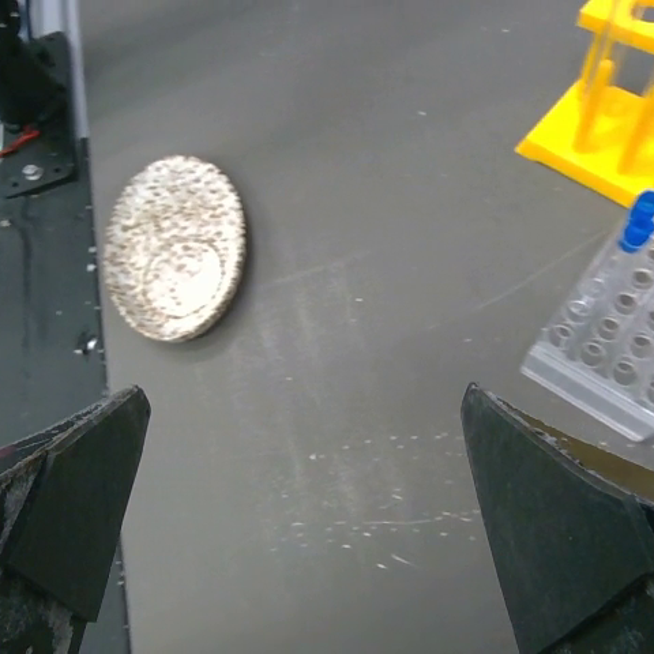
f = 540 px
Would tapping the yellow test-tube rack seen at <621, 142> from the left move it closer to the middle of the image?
No.
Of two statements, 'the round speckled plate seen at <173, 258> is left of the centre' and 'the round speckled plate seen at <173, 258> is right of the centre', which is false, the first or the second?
The second.
